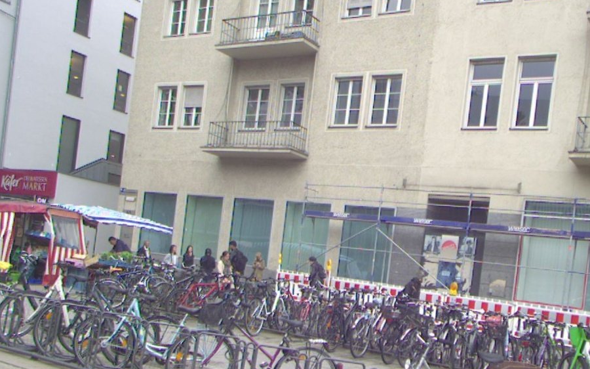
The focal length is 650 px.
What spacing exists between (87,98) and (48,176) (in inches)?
314

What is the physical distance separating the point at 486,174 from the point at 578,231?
3778 millimetres

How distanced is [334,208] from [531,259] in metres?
7.23

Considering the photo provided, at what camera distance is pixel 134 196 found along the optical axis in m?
29.9

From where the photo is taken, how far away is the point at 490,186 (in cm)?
2028

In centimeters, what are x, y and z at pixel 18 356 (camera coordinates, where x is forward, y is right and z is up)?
(763, -320, -193)

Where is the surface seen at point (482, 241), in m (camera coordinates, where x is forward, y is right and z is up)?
(20.10, 5.97, -1.69)

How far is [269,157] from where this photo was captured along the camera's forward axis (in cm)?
2558

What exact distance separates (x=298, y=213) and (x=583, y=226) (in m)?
10.3

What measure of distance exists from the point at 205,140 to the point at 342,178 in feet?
23.1

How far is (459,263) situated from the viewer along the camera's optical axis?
67.0ft

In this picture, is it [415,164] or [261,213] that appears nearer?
[415,164]

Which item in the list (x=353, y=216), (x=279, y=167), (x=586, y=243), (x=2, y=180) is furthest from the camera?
(x=2, y=180)

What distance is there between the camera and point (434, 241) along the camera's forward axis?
69.2ft

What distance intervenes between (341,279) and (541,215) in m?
6.79

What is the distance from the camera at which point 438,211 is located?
22130 millimetres

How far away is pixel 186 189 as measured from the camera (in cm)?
2803

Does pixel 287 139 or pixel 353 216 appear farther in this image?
pixel 287 139

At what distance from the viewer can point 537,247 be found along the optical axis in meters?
19.8

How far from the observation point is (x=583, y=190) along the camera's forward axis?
1859 centimetres

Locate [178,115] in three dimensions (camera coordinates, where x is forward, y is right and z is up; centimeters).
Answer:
(2901, -492, 278)

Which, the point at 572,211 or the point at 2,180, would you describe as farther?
the point at 2,180

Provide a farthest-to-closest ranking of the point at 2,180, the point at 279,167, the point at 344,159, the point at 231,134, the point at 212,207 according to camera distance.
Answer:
the point at 212,207 > the point at 2,180 > the point at 231,134 > the point at 279,167 > the point at 344,159
